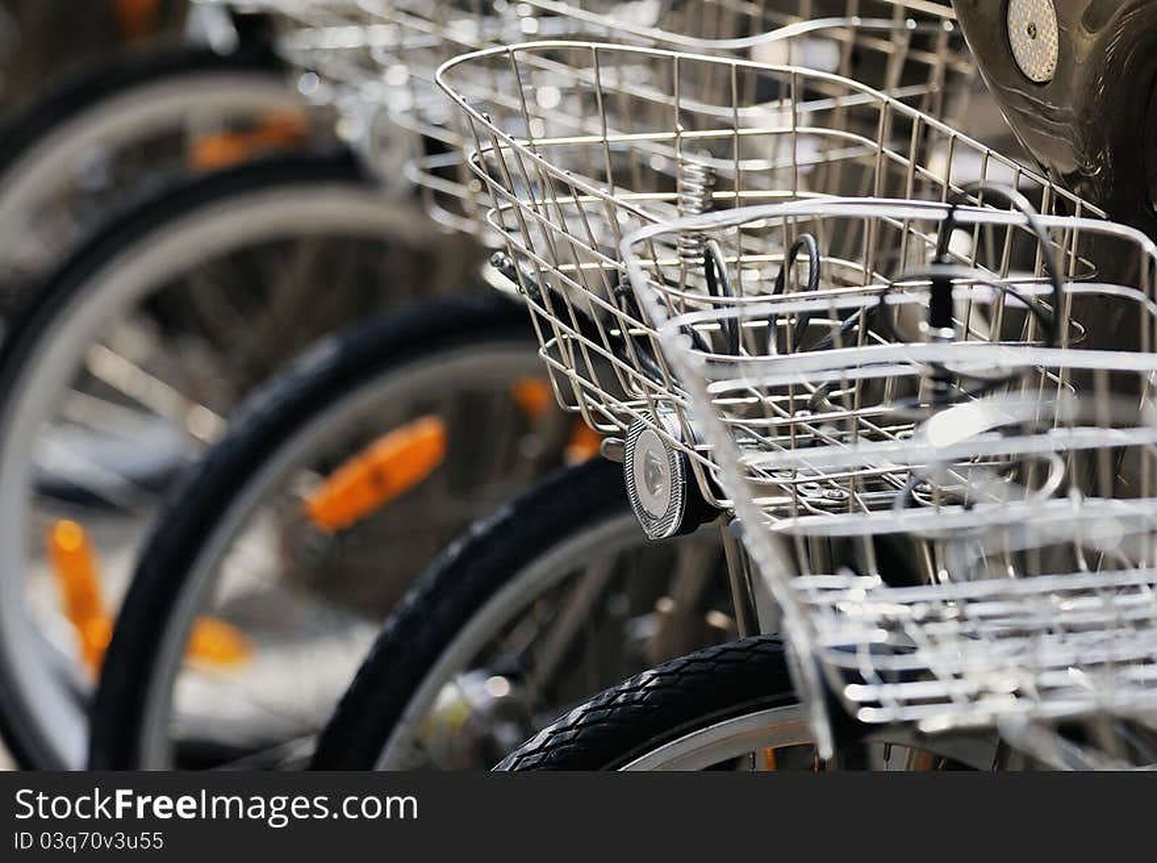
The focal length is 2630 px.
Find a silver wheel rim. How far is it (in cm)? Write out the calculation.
Pixel: (268, 476)
Endpoints: (142, 764), (521, 342)
Apparent span = √((521 - 142)² + (764 - 342)²) = 567 px
Actual span ≈ 42.7 cm
Depth = focal length · actual span / apparent span = 2630 · 42.7 / 567 = 198.1 cm
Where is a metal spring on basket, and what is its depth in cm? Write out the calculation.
Pixel: (693, 205)
Endpoints: (690, 266), (696, 162)
Apparent span = √((696 - 690)² + (266 - 162)²) = 104 px
Actual span ≈ 6.2 cm
Depth = focal length · actual span / apparent span = 2630 · 6.2 / 104 = 156.8 cm
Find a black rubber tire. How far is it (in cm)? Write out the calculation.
Pixel: (243, 462)
Endpoints: (90, 758), (480, 292)
Apparent span = √((480 - 90)² + (758 - 292)²) = 608 px
Actual span ≈ 45.6 cm
Depth = focal length · actual span / apparent span = 2630 · 45.6 / 608 = 197.2 cm
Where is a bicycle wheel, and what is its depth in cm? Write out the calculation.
Pixel: (717, 722)
Endpoints: (519, 746), (993, 746)
Apparent span = 993 - 519 = 474 px
Actual span ≈ 25.9 cm
Depth = focal length · actual span / apparent span = 2630 · 25.9 / 474 = 143.7 cm
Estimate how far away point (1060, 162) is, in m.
1.48
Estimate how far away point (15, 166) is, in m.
2.67
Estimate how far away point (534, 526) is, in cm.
171.3
